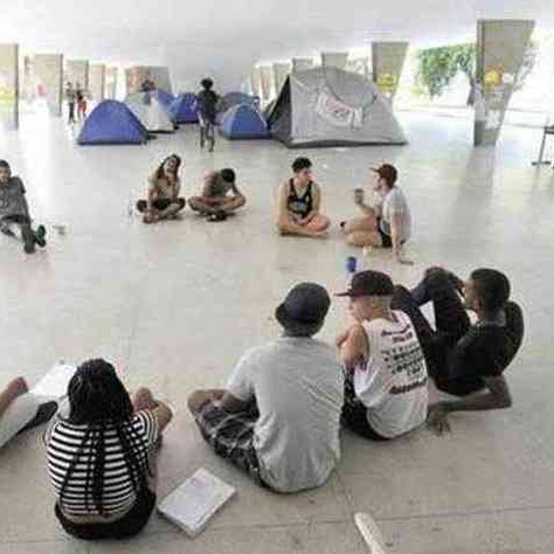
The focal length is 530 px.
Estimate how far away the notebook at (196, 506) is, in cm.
213.9
